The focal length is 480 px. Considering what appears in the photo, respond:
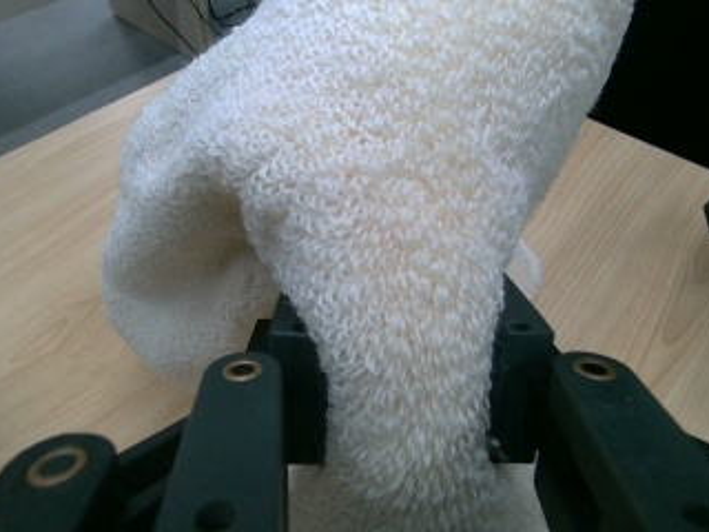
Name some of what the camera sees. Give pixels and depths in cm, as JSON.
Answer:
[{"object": "towel", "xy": [393, 222], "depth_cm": 7.7}]

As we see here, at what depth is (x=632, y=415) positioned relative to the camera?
63mm

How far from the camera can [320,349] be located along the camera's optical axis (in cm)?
7.7

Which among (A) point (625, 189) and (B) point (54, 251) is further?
(A) point (625, 189)

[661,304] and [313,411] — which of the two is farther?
[661,304]

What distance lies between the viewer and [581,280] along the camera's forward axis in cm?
31.7

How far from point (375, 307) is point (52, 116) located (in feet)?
5.36

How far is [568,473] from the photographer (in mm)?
71

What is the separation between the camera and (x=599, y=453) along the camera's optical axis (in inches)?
2.28

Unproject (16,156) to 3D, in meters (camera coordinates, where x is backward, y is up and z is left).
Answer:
(-0.383, 0.090, 0.277)

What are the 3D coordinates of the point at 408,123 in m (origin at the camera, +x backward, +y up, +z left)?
(-0.080, 0.024, -0.009)

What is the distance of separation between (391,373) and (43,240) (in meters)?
0.34

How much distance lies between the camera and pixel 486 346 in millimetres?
77

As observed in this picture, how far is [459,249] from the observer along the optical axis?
0.08 metres

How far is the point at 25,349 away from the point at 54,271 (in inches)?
2.27

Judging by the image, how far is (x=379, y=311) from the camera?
0.07 m

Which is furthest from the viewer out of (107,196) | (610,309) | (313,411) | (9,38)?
(9,38)

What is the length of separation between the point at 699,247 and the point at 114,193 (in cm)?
42.3
